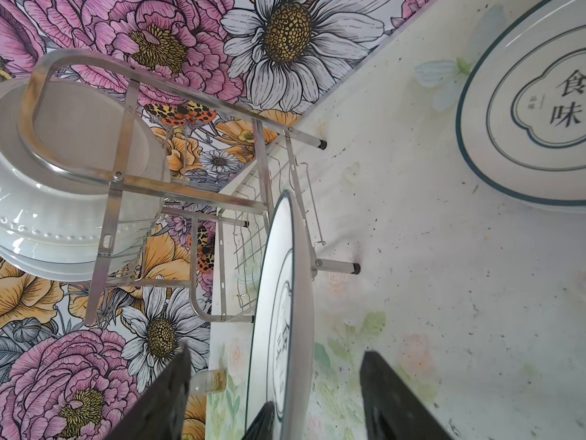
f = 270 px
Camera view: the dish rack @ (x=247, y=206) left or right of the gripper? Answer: The dish rack @ (x=247, y=206)? left.
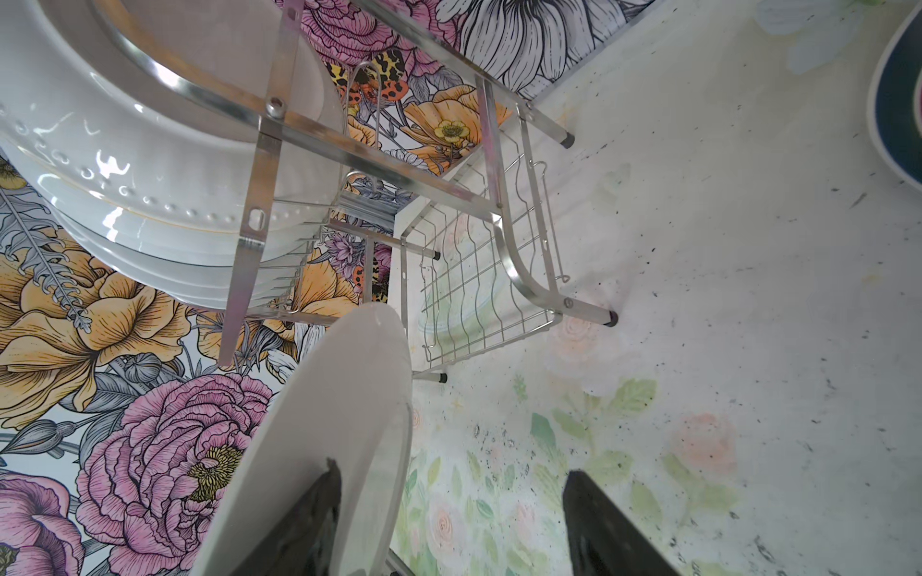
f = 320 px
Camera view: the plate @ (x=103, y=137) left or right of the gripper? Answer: The plate @ (x=103, y=137)? left.
